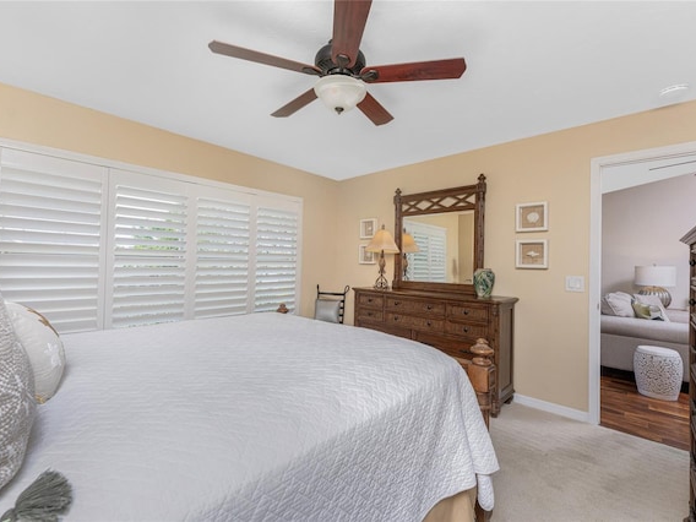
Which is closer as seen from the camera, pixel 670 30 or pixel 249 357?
pixel 249 357

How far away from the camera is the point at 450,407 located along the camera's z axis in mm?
1332

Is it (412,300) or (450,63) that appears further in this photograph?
(412,300)

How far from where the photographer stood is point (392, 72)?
5.30 ft

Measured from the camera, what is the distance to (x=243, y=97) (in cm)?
246

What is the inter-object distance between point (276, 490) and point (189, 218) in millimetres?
3036

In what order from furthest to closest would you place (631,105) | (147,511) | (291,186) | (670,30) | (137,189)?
(291,186) > (137,189) > (631,105) > (670,30) > (147,511)

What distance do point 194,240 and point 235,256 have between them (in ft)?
1.54

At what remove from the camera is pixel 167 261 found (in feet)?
10.3

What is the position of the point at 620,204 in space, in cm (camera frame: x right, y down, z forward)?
(421, -88, 501)

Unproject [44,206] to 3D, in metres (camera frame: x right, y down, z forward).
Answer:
(-2.29, -0.41, 2.55)

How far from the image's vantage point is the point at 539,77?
2.09 meters

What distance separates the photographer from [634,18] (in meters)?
1.59

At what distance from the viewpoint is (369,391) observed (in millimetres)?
1100

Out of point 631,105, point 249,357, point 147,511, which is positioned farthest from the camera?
point 631,105

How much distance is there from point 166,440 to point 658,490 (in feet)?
8.59

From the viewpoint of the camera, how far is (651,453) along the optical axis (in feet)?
7.25

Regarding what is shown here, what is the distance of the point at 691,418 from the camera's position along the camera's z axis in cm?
154

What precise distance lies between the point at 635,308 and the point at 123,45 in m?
5.64

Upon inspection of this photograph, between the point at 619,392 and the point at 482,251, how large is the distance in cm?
197

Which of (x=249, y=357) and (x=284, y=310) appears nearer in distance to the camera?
(x=249, y=357)

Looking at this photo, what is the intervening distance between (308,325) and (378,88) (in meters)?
1.65

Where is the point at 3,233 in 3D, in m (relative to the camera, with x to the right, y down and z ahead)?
(-2.44, -0.20, 2.40)
